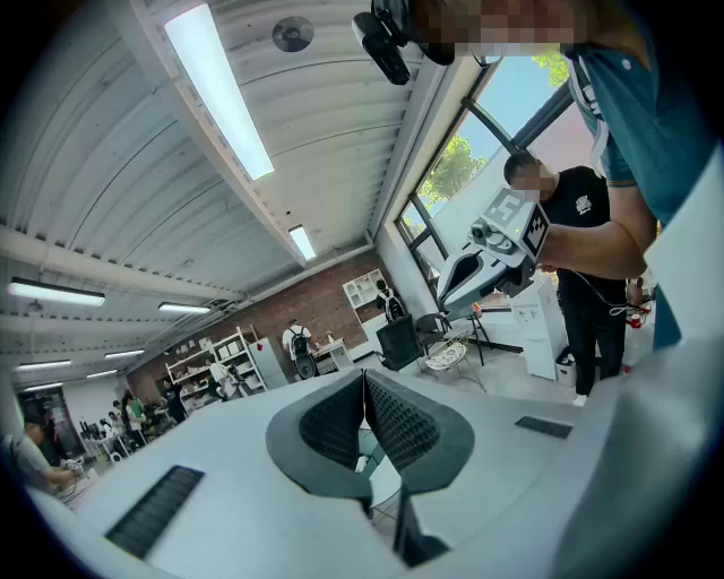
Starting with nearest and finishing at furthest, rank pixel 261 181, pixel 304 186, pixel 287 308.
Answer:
1. pixel 261 181
2. pixel 304 186
3. pixel 287 308

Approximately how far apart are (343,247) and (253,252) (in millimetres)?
3140

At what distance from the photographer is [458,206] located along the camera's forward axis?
2775 millimetres

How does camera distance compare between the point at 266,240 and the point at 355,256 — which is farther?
the point at 355,256

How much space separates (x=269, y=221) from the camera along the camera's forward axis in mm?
2593

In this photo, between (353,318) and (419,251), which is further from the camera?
(353,318)

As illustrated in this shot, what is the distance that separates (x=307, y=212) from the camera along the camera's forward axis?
331.0 centimetres

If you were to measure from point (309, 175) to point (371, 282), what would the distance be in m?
3.999

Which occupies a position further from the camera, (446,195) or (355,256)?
(355,256)

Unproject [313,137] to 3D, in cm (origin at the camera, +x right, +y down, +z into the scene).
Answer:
(-64.9, -196.8, 177.8)

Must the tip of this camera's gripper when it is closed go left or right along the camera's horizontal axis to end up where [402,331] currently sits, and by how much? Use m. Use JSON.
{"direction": "right", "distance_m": 0.641}

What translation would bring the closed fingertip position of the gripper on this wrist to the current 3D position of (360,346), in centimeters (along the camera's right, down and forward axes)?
(-10.7, 207.3, 564.3)

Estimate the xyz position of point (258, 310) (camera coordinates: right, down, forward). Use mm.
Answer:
(-3682, 862, 5414)

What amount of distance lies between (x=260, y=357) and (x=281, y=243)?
3.487 m

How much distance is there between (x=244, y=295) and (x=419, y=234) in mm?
6115

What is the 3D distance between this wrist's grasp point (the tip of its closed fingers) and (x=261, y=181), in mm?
2912

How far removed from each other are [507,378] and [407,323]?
175.9 centimetres

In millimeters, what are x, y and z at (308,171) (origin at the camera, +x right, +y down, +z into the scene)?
(-865, -1815, 2322)

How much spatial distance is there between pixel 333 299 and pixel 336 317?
25.30 inches

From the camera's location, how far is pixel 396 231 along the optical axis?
4.873 m

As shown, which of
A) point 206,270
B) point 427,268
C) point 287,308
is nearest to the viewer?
point 206,270

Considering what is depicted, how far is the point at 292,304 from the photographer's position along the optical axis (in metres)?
5.622

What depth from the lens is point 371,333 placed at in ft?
18.438

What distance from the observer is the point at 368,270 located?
20.085 feet

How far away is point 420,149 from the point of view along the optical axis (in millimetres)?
2277

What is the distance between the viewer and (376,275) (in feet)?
19.476

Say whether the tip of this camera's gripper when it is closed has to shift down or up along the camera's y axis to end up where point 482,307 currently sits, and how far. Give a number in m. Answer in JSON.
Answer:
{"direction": "down", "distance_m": 0.390}
